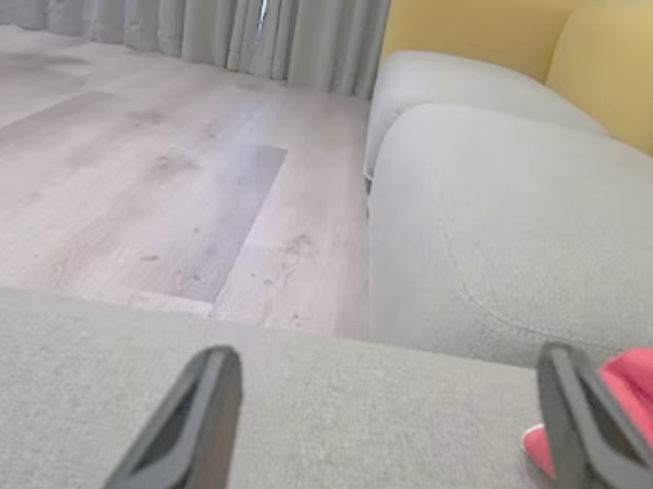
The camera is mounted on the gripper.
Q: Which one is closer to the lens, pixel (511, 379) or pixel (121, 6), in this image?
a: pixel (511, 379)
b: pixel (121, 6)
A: a
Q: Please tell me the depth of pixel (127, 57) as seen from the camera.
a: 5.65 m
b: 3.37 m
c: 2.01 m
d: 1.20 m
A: b
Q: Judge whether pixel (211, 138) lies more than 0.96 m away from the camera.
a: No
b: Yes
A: b
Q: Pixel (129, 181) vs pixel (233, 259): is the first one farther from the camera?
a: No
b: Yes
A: b
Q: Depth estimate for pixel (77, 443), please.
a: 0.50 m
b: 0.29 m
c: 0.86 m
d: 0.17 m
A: b
